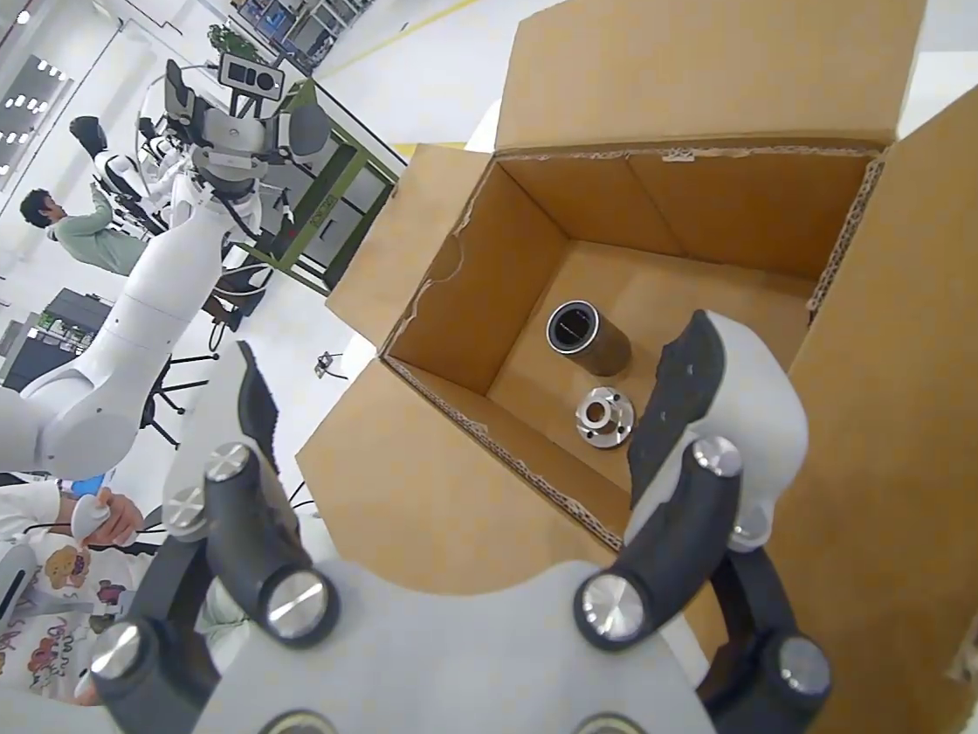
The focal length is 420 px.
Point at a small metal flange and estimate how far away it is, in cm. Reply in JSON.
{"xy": [602, 417], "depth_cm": 38.7}
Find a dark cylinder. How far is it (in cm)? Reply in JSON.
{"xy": [588, 337], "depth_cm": 35.1}
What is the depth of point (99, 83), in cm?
473.4
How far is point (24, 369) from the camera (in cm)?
339.6
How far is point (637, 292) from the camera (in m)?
0.417
